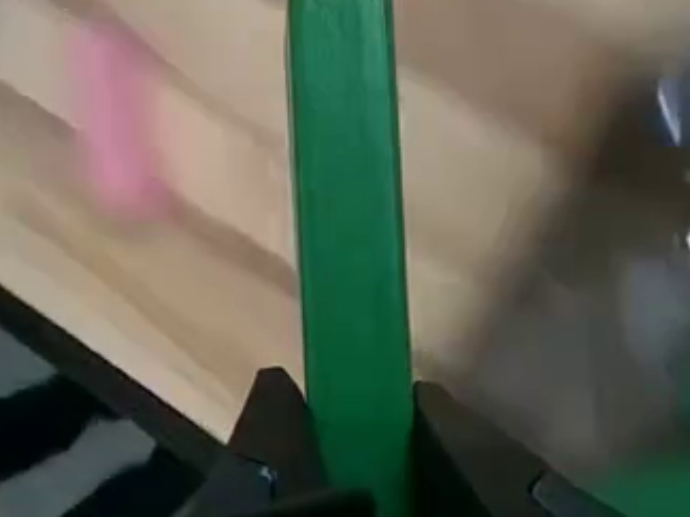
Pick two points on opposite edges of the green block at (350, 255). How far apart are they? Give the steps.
True size ≈ 1.5 cm
Edges: (296, 259), (404, 252)
Size in the image = √((404 - 296)² + (259 - 252)²) = 108 px
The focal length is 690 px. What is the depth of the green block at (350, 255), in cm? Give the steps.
Depth = focal length × true size / size in the image = 690 × 1.5 / 108 = 9.6 cm
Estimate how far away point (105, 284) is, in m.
0.32
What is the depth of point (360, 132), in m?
0.10
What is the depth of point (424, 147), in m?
0.26
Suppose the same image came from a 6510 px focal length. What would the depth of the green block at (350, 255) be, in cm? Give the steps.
Depth = focal length × true size / size in the image = 6510 × 1.5 / 108 = 90.4 cm
